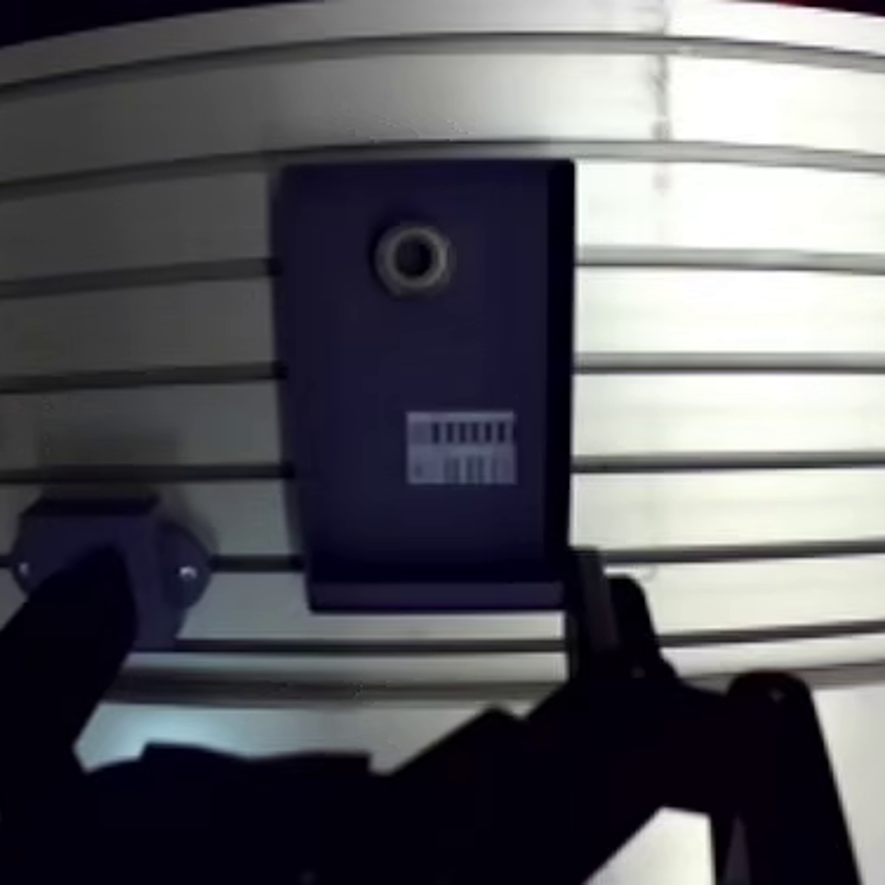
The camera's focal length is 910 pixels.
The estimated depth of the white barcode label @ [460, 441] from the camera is 42.6 centimetres.
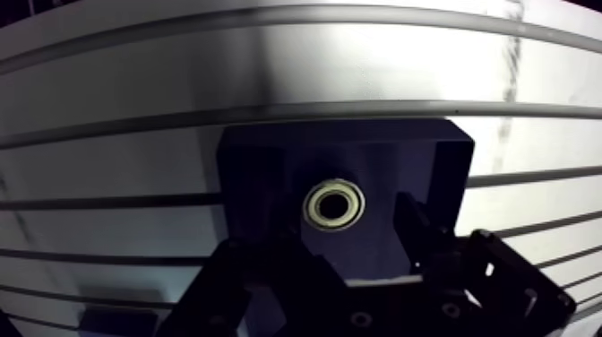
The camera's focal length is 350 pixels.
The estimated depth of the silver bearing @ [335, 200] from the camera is 18.3 centimetres.
